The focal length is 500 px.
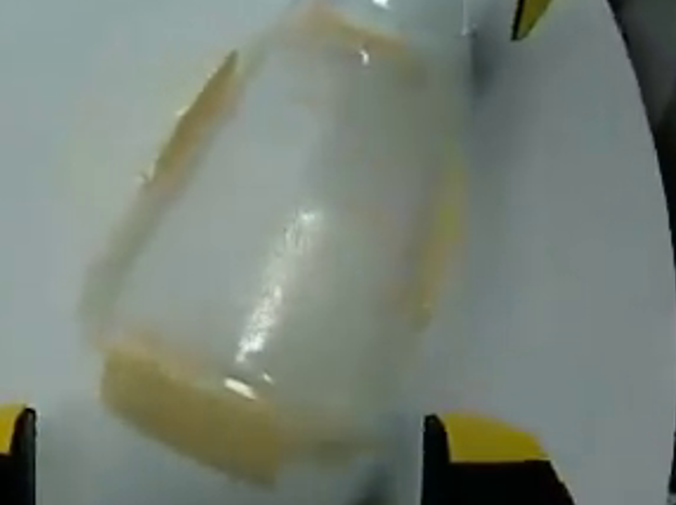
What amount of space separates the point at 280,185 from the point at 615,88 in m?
0.249

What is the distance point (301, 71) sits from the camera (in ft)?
0.743

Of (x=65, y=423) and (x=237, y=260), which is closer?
(x=65, y=423)

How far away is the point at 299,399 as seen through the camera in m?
0.161

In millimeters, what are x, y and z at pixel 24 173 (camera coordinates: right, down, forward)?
(-125, -30, 172)

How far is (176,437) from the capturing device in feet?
0.478

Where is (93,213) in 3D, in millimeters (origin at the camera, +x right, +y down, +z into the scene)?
(-91, -13, 172)

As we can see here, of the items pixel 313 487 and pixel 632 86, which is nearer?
pixel 313 487

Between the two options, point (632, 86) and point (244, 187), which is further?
point (632, 86)

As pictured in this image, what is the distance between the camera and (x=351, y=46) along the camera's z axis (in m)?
0.243

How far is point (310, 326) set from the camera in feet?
0.566

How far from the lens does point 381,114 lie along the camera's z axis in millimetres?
224

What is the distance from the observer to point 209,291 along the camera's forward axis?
169 mm

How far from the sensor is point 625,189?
24.6 cm

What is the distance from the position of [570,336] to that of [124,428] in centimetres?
17.5

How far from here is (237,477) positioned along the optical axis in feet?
0.477

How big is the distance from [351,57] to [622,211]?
6.56 inches

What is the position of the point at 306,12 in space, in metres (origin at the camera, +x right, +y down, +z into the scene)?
(-0.014, -0.129, 0.250)

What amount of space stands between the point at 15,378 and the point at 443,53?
0.255 metres

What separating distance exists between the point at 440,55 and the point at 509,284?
0.435 feet

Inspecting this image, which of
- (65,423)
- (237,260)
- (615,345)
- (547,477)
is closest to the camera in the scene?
(547,477)

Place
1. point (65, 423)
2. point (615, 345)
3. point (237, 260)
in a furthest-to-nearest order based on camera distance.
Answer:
point (615, 345)
point (237, 260)
point (65, 423)

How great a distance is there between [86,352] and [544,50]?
305 millimetres
